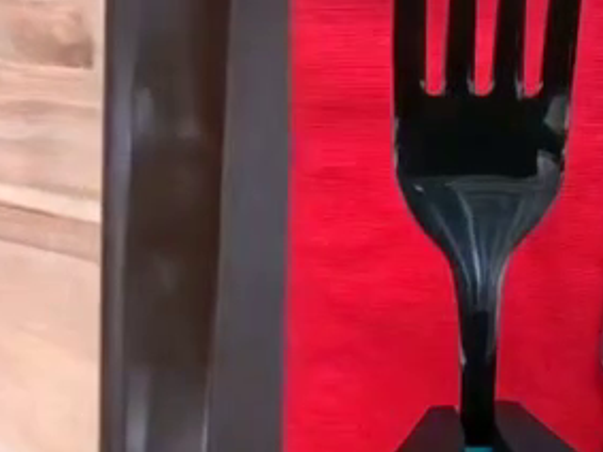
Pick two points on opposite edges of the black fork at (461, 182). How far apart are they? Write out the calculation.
True size ~ 2.1 cm
Edges: (399, 180), (557, 187)
Size in the image = sqrt((557 - 399)**2 + (187 - 180)**2) = 158 px
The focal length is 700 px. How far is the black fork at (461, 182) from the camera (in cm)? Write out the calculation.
Distance from the camera = focal length * true size / size in the image = 700 * 2.1 / 158 = 9.3 cm
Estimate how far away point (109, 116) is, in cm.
17.0
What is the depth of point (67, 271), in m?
0.217
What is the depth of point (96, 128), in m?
0.202
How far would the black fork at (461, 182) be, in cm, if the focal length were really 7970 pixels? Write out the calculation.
Distance from the camera = focal length * true size / size in the image = 7970 * 2.1 / 158 = 105.9 cm
